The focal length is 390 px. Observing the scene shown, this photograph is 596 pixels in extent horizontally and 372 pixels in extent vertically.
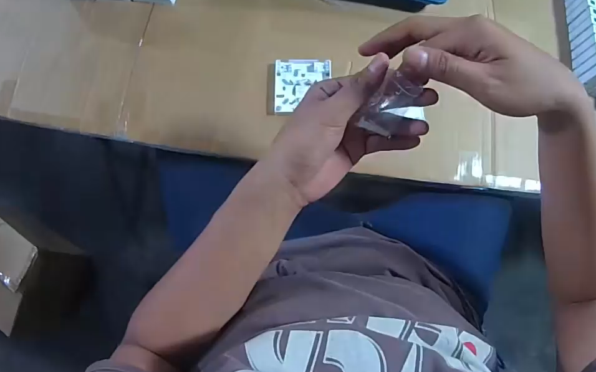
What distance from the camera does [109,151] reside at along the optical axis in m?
1.31

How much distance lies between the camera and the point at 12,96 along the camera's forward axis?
57.3 centimetres

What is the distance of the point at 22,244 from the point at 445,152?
1114mm

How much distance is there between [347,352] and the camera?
0.939 ft

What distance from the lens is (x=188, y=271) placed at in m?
0.35

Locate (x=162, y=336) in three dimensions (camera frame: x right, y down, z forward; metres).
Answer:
(-0.139, 0.160, 0.361)

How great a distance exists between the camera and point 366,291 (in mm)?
355

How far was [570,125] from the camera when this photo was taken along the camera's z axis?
0.24 metres

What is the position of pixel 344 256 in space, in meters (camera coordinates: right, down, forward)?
(0.052, 0.080, 0.428)

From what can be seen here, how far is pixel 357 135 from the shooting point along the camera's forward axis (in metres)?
0.35

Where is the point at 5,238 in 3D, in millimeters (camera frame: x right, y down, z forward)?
(-878, 189, 907)

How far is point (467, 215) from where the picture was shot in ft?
1.89

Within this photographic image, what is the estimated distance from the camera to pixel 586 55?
0.54 m
